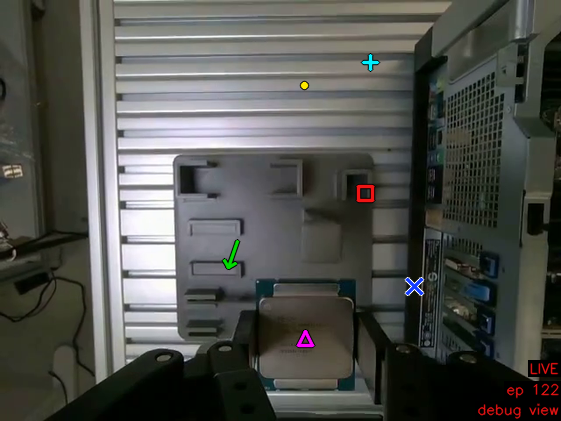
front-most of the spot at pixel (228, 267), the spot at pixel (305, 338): the spot at pixel (305, 338)
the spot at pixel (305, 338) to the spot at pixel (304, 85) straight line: 294 mm
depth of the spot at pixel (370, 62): 364 mm
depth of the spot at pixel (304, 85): 369 mm
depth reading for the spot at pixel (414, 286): 370 mm
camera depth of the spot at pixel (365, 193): 339 mm
